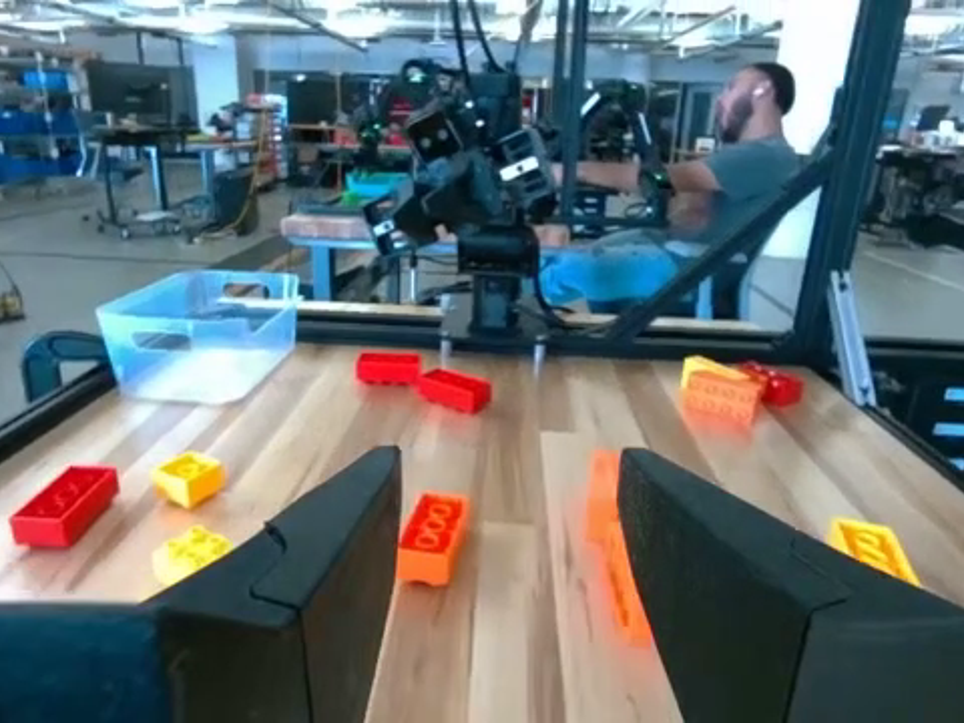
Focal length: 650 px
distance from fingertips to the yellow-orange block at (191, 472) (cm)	38.8
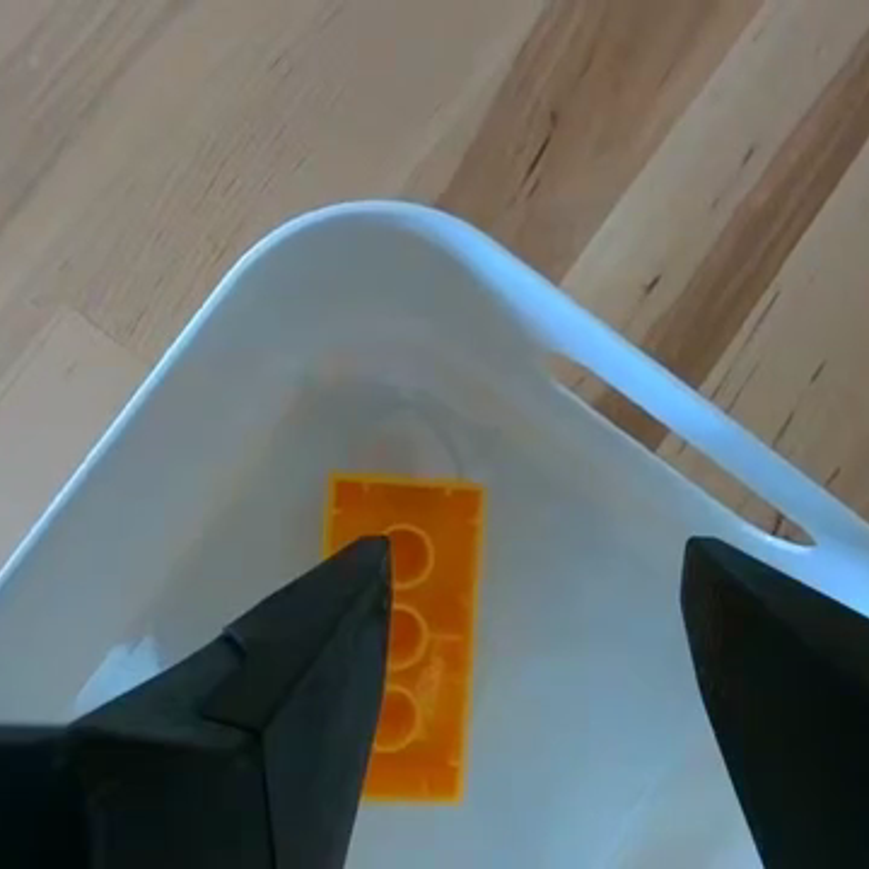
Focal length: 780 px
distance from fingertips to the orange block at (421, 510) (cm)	4.9
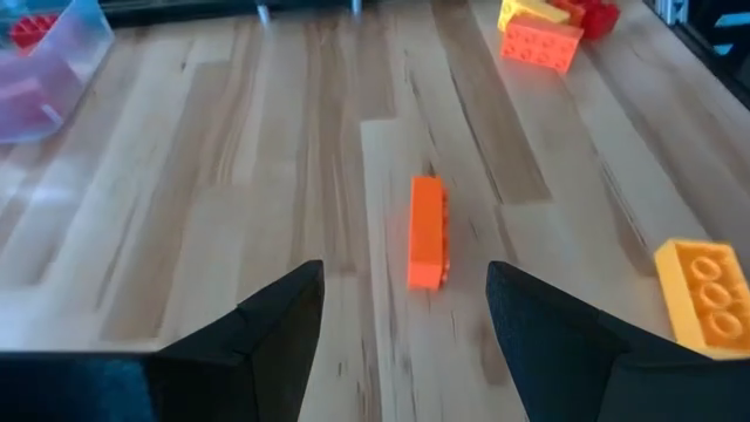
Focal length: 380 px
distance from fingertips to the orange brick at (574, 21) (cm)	36.3
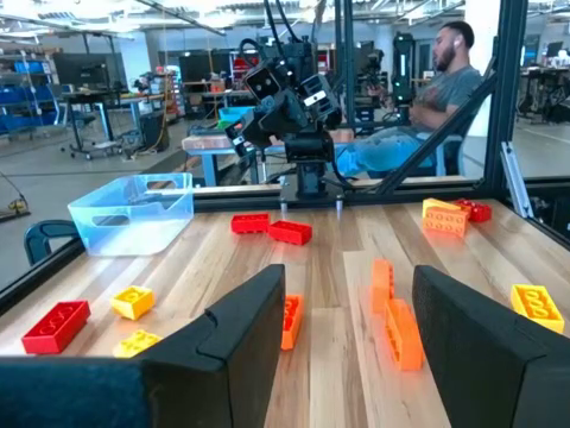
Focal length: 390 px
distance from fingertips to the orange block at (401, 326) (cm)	26.4
